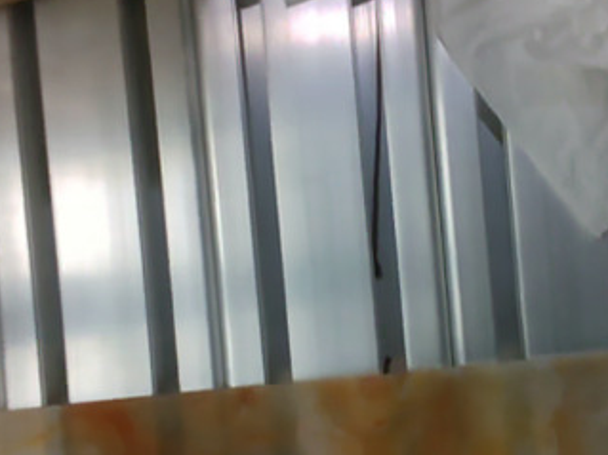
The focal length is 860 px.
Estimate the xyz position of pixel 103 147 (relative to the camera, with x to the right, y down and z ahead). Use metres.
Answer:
(-0.070, -0.028, 0.306)

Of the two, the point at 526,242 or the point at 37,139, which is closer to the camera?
the point at 526,242

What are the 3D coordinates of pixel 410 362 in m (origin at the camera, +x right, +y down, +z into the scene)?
(0.036, 0.046, 0.290)

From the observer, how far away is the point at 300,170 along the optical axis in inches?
11.69

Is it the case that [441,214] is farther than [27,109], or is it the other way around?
[27,109]

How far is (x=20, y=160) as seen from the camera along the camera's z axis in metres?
0.31

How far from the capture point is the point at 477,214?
0.947 ft

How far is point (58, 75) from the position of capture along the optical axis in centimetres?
30.9

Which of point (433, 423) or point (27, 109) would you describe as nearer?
point (433, 423)

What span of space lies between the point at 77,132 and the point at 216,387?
102mm

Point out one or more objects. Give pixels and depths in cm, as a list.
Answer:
- ribbed metal table (286, 176): 29.7 cm

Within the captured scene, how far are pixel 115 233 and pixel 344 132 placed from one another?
0.09m

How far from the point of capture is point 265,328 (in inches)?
11.68

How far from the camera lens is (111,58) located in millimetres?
307

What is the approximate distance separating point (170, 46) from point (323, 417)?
139 mm

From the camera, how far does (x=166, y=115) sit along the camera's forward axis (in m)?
0.30

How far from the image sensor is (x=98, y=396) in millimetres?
303

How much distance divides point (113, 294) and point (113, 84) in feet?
0.24
